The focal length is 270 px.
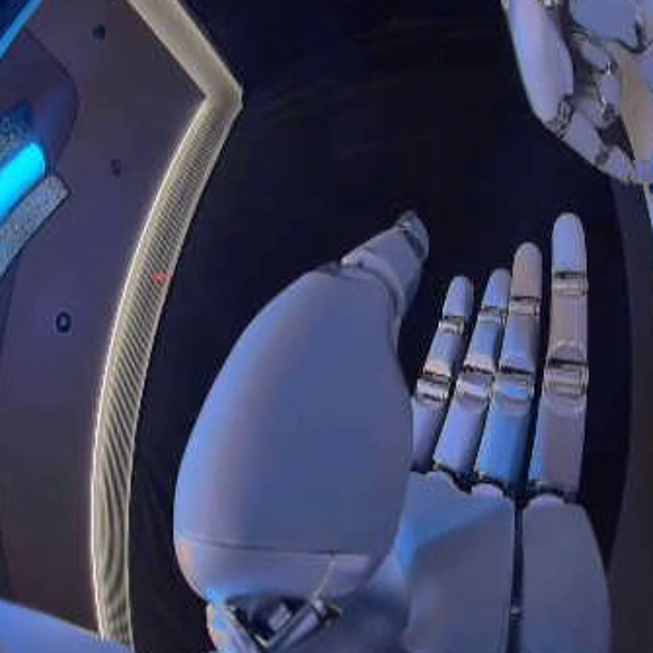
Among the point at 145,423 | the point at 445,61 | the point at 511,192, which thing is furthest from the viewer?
the point at 145,423

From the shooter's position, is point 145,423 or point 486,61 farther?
point 145,423

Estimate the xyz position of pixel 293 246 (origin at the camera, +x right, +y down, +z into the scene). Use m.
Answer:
(-0.115, -0.215, 0.881)

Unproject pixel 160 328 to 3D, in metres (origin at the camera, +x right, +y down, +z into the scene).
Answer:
(-0.863, 0.013, 1.246)

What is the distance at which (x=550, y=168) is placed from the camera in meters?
0.49

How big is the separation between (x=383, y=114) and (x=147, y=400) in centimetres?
148.7

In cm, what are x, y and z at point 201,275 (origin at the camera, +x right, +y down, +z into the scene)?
(-57.0, -17.7, 113.6)

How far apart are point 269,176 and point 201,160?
620 millimetres

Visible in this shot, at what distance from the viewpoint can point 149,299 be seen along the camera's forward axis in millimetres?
1213

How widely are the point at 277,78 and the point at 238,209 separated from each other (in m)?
0.78

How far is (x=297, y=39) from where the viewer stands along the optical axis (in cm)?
112.9

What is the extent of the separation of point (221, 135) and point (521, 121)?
1.55m

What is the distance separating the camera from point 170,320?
1.21 m

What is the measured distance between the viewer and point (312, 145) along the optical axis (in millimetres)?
965

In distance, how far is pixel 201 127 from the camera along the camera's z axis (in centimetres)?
132.5

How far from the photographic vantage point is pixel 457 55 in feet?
2.34

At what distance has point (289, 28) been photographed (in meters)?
1.08

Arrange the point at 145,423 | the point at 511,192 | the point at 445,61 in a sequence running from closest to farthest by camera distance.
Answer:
the point at 511,192 < the point at 445,61 < the point at 145,423

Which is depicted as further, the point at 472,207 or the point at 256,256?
the point at 256,256

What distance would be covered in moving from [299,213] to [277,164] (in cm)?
29.4

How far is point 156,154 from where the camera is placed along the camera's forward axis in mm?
1192

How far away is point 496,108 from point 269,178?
889 mm

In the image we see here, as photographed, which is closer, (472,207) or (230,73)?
(472,207)
